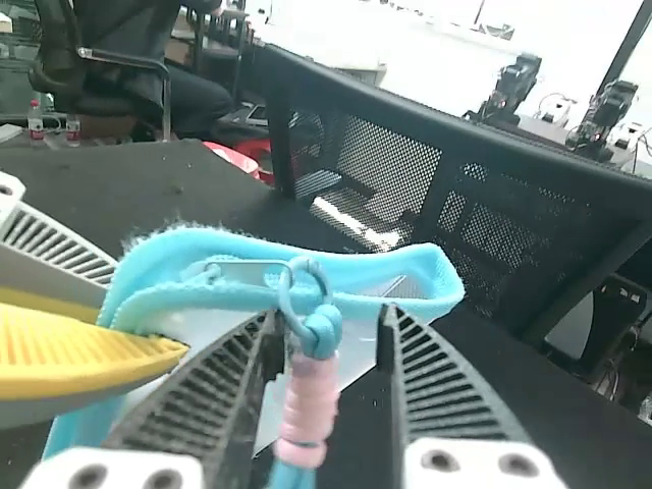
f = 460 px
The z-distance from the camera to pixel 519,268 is 48.8 cm.
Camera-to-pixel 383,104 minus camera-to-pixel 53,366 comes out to 35.2 cm.
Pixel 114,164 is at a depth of 58.8 cm.
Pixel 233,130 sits 183.9 cm from the camera.
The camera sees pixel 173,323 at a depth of 15.5 cm.
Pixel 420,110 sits 45.4 cm from the camera.
